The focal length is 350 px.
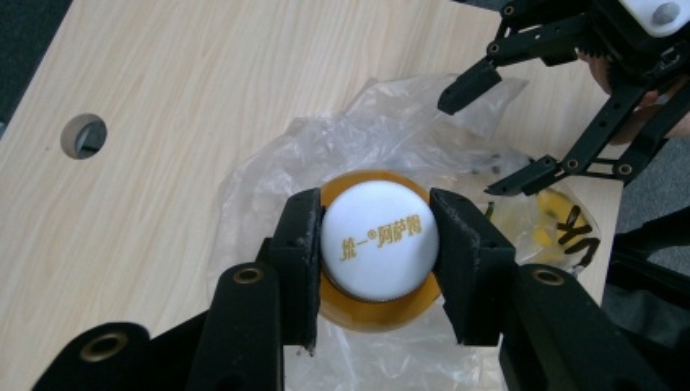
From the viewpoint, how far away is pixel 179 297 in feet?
1.063

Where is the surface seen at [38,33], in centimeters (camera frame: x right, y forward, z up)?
(-103.5, 118.4, 54.7)

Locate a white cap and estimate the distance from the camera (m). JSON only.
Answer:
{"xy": [379, 238], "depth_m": 0.091}

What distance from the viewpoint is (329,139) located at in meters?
0.300

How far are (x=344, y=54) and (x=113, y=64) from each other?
0.810 ft

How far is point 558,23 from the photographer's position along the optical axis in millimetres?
192

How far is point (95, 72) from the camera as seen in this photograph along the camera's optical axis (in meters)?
0.373

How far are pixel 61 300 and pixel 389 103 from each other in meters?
0.354

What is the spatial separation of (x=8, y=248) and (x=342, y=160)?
1.104 ft

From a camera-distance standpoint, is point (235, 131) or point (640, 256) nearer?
point (235, 131)

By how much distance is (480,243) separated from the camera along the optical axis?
0.244ft

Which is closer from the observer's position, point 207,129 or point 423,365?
point 423,365

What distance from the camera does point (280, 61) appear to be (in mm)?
363

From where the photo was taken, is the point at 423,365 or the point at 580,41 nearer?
the point at 580,41

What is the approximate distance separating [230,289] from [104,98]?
39.7cm

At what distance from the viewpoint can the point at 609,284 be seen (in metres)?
0.446

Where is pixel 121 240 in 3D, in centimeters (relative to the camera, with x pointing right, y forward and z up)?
(-21.5, 33.7, -4.3)

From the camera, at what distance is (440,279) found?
94mm

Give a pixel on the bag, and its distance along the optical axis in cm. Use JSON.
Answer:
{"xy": [383, 139], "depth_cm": 31.1}
